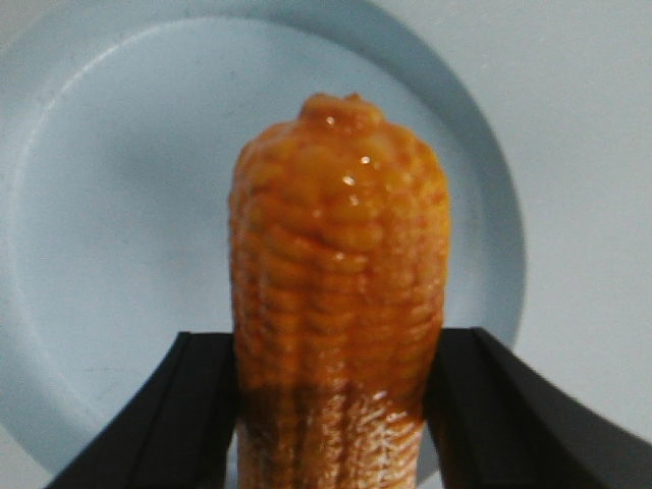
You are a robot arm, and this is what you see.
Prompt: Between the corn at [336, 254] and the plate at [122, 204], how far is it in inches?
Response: 4.3 inches

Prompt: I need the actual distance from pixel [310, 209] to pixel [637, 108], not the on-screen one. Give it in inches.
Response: 5.2 inches

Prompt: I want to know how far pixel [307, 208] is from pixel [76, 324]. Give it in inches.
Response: 5.1 inches

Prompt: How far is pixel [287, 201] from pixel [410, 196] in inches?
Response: 0.8 inches

